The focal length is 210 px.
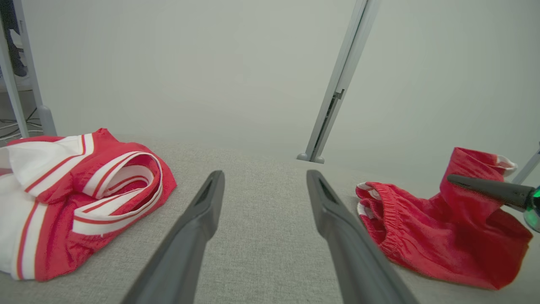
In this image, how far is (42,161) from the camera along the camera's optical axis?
20.5 centimetres

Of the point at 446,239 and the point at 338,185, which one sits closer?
the point at 446,239

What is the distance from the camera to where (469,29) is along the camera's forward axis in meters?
0.627

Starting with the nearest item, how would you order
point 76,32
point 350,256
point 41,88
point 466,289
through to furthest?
point 350,256 < point 466,289 < point 76,32 < point 41,88

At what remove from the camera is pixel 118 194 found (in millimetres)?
227

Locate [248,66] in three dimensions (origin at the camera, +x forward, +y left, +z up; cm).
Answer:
(66.0, 6.3, 24.8)

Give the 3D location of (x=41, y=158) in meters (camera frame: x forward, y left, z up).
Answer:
(0.207, 0.236, -0.014)

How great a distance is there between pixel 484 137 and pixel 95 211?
120.1cm

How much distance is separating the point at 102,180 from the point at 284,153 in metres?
0.642

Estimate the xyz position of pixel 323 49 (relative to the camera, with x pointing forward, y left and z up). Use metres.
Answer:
(0.647, -0.172, 0.298)

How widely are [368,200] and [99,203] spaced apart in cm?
31.8

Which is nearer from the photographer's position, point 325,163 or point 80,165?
point 80,165

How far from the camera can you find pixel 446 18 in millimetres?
613

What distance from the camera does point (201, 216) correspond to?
76 millimetres

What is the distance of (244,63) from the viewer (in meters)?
0.656

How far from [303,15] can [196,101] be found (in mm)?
425

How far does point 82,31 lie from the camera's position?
0.589m

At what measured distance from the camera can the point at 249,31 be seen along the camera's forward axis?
0.615 m

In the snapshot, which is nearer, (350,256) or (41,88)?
(350,256)

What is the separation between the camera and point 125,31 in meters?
0.598

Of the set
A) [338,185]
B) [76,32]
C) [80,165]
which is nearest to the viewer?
[80,165]

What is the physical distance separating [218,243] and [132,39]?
0.671m

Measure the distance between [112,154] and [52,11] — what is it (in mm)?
689
